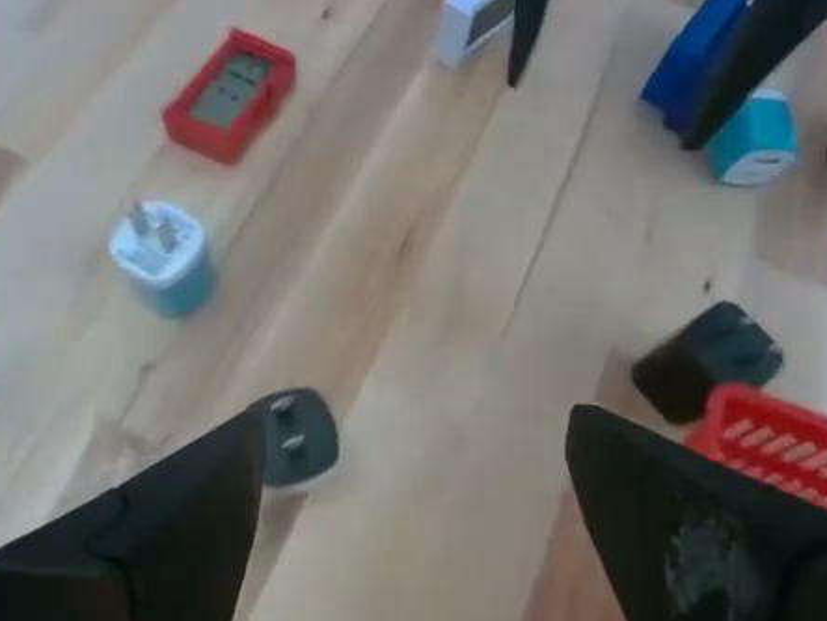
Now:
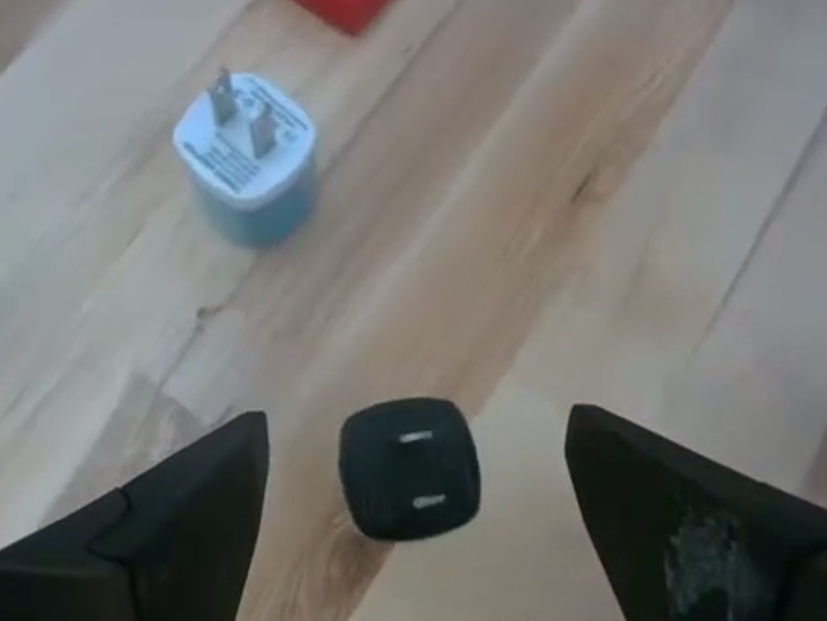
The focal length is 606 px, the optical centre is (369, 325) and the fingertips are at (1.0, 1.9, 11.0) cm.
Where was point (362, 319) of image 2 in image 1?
[259, 356]
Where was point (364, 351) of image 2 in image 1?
[263, 377]
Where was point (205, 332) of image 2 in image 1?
[148, 382]
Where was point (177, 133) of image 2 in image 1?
[112, 246]
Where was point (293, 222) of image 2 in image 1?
[201, 297]
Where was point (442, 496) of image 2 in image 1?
[302, 437]
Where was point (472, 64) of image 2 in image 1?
[317, 172]
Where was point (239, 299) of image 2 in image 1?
[169, 356]
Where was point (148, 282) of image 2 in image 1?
[102, 353]
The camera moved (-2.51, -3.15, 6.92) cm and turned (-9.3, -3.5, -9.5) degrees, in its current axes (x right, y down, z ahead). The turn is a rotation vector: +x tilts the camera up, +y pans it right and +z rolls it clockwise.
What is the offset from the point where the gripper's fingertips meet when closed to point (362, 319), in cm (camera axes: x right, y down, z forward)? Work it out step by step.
Match in image 1: (259, 356)
Lens distortion: small
Without the rotation = (259, 356) rotated by (9.3, 3.5, 9.5) degrees = (301, 242)
Shift in y = 242 − 319 = -77 px
Pixels from centre = 242 − 325 = -83 px
Depth = (focal length × move down − pixels from centre × move ahead) ÷ shift = (606 × (-3.15) − (-83) × 6.92) ÷ (-77) = (-1908.9 − (-574.36)) ÷ (-77) = -1334.54 ÷ (-77) = 17.3 cm
Right of the camera = (x − centre x) × depth ÷ focal length = (362 − 369) × 17.3 ÷ 606 = -0.2 cm
Down from the camera = (y − centre y) × depth ÷ focal length = (319 − 325) × 17.3 ÷ 606 = -0.2 cm
From the fingertips = (right, down, depth) − fingertips = (-0.2, -0.2, 17.3) − (1.0, 1.9, 11.0) = (-1.2, -2.1, 6.3) cm
Between the fingers? no
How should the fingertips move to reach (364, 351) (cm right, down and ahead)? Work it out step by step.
Match in image 1: (263, 377)
Lens distortion: small
Without the rotation = (263, 377) rotated by (9.3, 3.5, 9.5) degrees = (302, 264)
Shift in y = 264 − 351 = -87 px
Pixels from centre = 264 − 325 = -61 px
Depth = (focal length × move down − pixels from centre × move ahead) ÷ shift = (606 × (-3.15) − (-61) × 6.92) ÷ (-87) = (-1908.9 − (-422.12)) ÷ (-87) = -1486.78 ÷ (-87) = 17.1 cm
Right of the camera = (x − centre x) × depth ÷ focal length = (364 − 369) × 17.1 ÷ 606 = -0.1 cm
Down from the camera = (y − centre y) × depth ÷ focal length = (351 − 325) × 17.1 ÷ 606 = 0.7 cm
From the fingertips = (right, down, depth) − fingertips = (-0.1, 0.7, 17.1) − (1.0, 1.9, 11.0) = (-1.1, -1.2, 6.1) cm
Between the fingers? no
